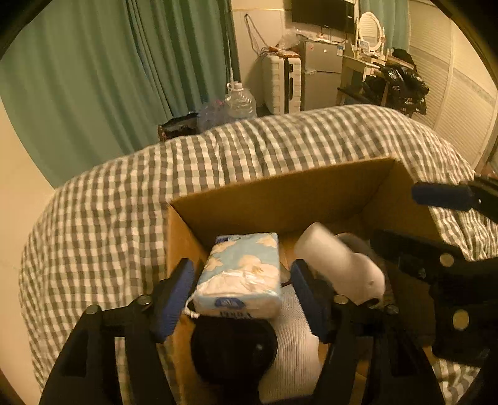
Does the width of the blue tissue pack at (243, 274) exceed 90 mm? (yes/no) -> No.
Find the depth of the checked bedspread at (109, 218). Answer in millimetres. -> 206 mm.
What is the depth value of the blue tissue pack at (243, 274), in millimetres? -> 113 mm.
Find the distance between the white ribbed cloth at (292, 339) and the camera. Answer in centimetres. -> 12.1 cm.
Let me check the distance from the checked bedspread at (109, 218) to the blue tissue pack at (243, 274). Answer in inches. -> 7.9 in.
